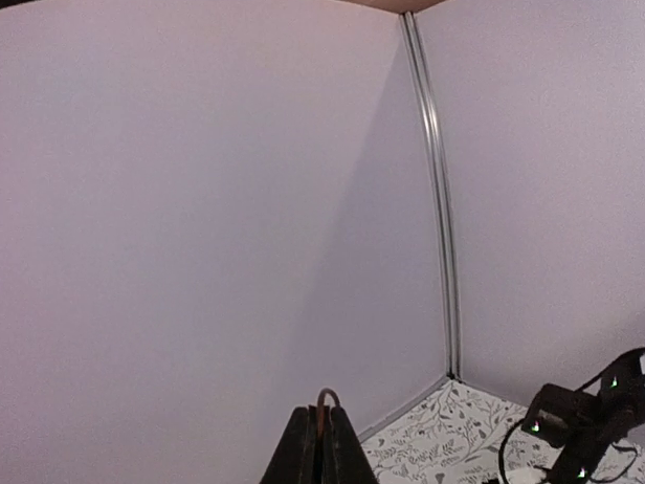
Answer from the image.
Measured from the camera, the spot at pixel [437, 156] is 789 millimetres away.
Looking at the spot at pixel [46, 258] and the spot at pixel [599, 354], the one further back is the spot at pixel [599, 354].
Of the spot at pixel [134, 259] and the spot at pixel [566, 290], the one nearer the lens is the spot at pixel [134, 259].
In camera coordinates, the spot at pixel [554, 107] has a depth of 540 millimetres.
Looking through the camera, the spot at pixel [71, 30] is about 373 millimetres away.
